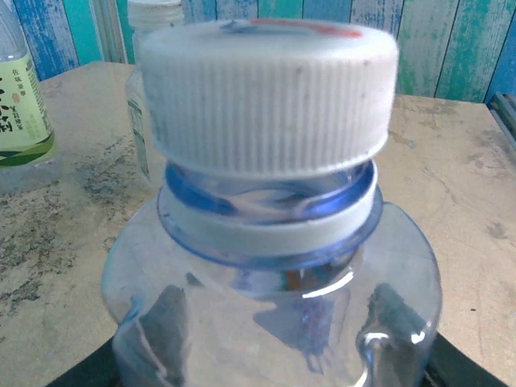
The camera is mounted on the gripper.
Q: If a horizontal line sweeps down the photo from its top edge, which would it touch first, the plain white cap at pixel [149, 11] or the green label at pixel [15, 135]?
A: The plain white cap.
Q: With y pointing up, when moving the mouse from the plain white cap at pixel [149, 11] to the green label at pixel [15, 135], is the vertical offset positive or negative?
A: Negative.
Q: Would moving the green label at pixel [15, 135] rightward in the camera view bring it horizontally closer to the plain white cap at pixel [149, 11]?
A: Yes.
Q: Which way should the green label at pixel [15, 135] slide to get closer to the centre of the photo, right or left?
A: Right.
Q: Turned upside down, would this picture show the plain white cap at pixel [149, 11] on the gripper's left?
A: No.
